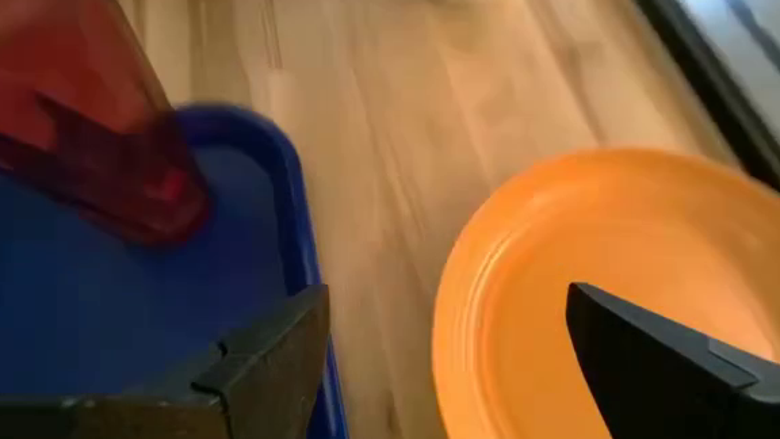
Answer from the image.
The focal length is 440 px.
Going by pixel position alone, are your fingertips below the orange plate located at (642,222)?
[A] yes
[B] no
A
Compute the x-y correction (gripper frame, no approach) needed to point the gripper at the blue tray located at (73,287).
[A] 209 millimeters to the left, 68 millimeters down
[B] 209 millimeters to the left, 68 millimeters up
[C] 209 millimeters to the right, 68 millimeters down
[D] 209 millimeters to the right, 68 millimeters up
A
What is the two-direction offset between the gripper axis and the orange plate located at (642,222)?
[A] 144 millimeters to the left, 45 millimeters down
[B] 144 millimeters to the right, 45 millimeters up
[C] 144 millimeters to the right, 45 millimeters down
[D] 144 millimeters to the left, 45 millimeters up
C
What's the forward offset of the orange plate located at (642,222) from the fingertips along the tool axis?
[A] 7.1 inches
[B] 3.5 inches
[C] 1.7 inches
A
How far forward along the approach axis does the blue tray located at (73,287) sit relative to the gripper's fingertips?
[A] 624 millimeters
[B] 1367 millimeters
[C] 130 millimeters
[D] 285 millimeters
C
